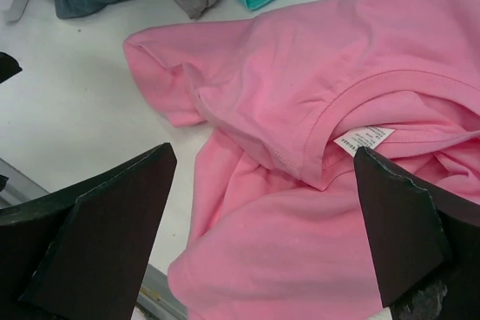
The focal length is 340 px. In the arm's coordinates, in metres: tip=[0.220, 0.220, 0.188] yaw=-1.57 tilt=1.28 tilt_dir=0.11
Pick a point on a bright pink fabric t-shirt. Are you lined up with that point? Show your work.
Bright pink fabric t-shirt: pixel (440, 57)
Where the gripper would land if lowered straight down: (332, 198)
Offset right in the picture ≈ 0.097 m
Offset up in the picture ≈ 0.106 m
Picture right, in the arm's axes = (cos(yaw), sin(yaw)) = (cos(-1.57), sin(-1.57)) = (0.001, -1.000)
Picture up, in the arm's axes = (-sin(yaw), cos(yaw)) = (1.000, 0.001)
Move = offset right × picture right + offset up × picture up = 0.097 × (0.001, -1.000) + 0.106 × (1.000, 0.001) = (0.106, -0.097) m
Target = tip + move = (0.220, 0.220) + (0.106, -0.097) = (0.326, 0.123) m
Distance to move = √(0.106² + (-0.097)²) = 0.144 m
Lined up (within 0.02 m)? 0.144 ≥ 0.02, so no
